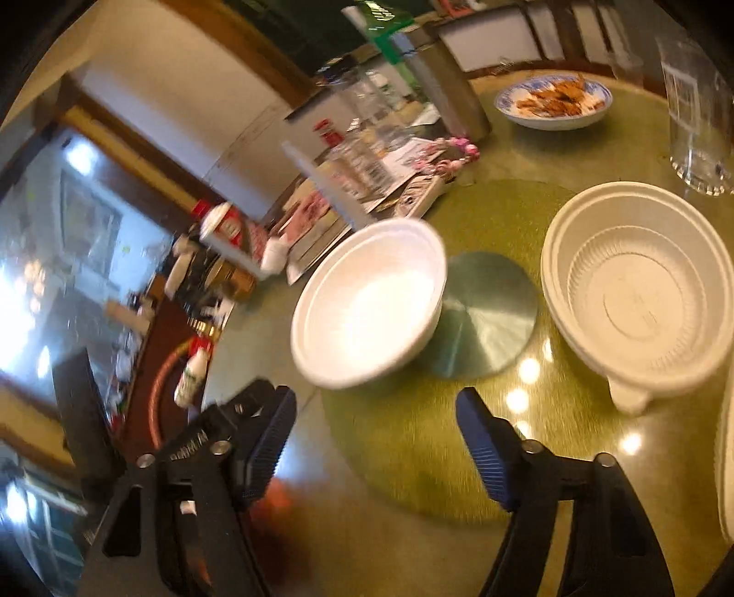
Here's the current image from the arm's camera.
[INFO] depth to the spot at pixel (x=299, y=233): 0.438 m.
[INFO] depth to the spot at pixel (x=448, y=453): 0.184 m.
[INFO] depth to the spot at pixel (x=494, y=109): 0.352 m.
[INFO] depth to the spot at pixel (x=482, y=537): 0.150 m.
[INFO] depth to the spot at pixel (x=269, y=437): 0.084 m.
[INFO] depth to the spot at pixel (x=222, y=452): 0.071 m.
